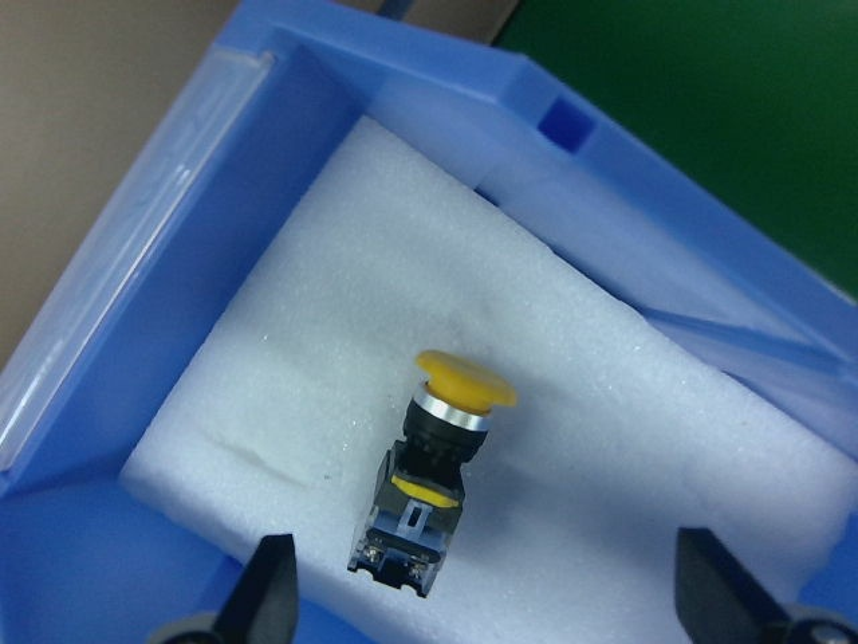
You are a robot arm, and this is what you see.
Would nudging the camera rightward bring the blue bin near [97, 569] closer to the middle of the view?
Answer: No.
Suppose a half-photo thumbnail must exclude the part of the blue bin near [97, 569]. Which half, left or right, should it show?
Answer: Right.
